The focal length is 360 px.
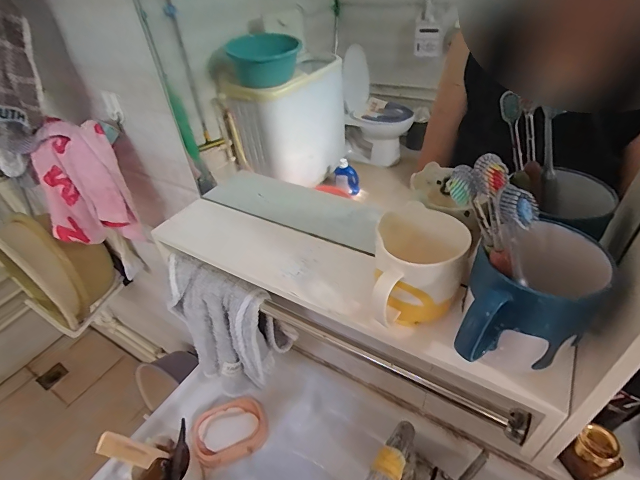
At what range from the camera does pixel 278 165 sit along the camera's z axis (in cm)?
238.4

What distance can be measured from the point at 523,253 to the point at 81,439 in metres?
1.708

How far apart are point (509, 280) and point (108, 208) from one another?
1.894ft

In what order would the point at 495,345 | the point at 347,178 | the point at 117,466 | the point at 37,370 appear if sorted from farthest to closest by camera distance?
the point at 347,178
the point at 37,370
the point at 117,466
the point at 495,345

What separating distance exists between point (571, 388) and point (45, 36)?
2.601ft

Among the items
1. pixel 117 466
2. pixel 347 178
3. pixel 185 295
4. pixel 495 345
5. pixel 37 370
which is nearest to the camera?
pixel 495 345

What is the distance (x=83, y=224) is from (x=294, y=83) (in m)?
1.873

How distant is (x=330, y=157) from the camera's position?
2653mm

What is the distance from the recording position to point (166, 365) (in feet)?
3.430

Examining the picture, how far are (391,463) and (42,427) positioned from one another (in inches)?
68.82

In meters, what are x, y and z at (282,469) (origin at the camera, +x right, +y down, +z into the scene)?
(-0.066, 0.403, 0.632)

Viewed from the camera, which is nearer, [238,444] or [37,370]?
[238,444]

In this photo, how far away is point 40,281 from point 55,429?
0.994 m

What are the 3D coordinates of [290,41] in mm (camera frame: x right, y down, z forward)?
(-166, -1119, 2021)

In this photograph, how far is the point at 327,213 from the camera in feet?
1.607

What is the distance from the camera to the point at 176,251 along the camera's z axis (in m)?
0.511

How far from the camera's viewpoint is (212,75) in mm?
1970

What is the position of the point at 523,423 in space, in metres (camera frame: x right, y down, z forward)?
(0.186, 0.168, 0.328)

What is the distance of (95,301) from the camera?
962 millimetres

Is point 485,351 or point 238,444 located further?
point 238,444

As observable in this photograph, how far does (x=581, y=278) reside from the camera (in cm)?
27.9

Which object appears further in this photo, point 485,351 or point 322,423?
point 322,423

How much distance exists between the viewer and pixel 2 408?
5.119 ft
